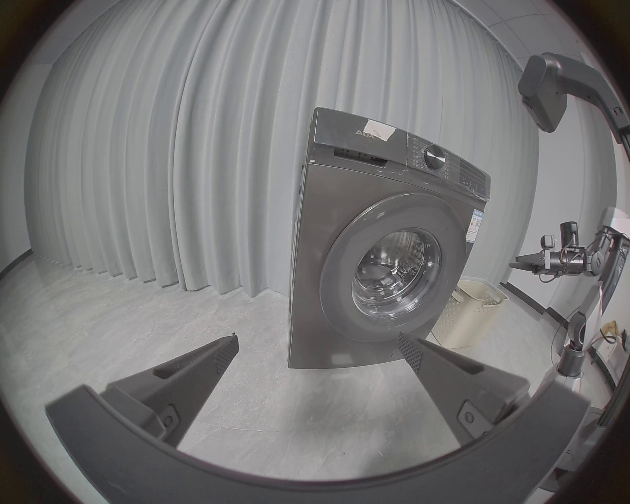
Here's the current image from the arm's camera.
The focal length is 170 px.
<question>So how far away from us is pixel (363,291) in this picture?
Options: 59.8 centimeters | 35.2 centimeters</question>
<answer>59.8 centimeters</answer>
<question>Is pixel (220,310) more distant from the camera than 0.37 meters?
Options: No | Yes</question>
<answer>Yes</answer>
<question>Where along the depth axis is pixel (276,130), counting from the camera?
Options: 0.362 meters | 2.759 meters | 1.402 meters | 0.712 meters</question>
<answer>0.712 meters</answer>
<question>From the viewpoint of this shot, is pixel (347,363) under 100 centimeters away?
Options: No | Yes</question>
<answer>Yes</answer>
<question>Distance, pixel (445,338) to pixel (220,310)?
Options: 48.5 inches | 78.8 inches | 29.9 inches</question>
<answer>48.5 inches</answer>
